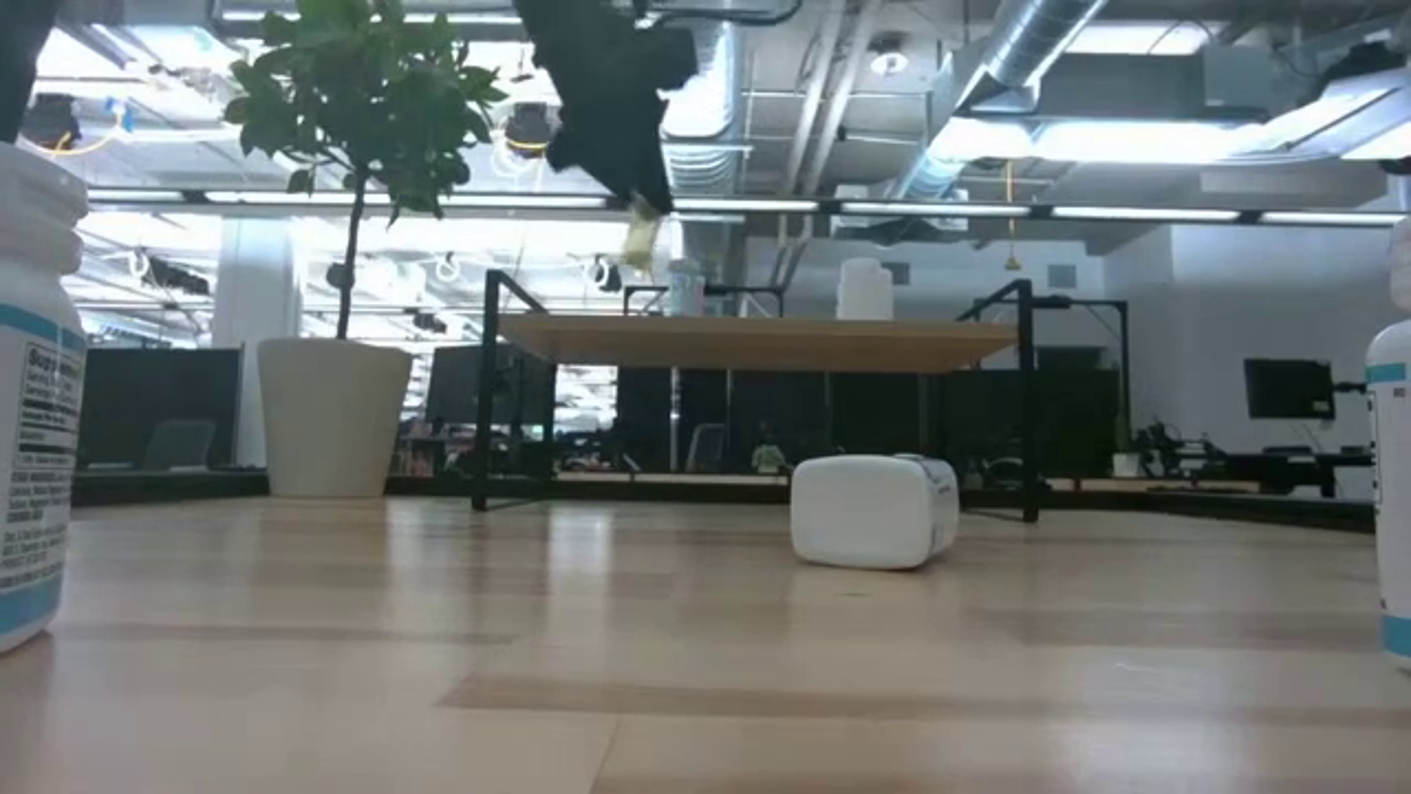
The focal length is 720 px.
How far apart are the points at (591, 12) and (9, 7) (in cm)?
32.6
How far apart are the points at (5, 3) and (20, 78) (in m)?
0.039
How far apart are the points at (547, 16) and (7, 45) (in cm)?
30.2
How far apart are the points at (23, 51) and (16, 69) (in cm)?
1.1
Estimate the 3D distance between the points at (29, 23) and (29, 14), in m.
0.005
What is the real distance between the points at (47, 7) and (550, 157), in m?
0.313
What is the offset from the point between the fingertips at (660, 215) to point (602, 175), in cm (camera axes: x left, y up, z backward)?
4.4, 2.9, 0.5
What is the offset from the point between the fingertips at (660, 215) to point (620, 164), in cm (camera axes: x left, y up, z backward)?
2.6, 2.7, 3.7
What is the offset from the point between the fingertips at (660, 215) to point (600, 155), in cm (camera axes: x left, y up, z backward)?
4.6, 4.5, 0.4
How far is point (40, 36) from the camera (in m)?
0.420
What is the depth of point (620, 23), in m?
0.518
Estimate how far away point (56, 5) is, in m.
0.427
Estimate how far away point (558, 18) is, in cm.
50.0
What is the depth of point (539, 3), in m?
0.499
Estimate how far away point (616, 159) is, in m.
0.519
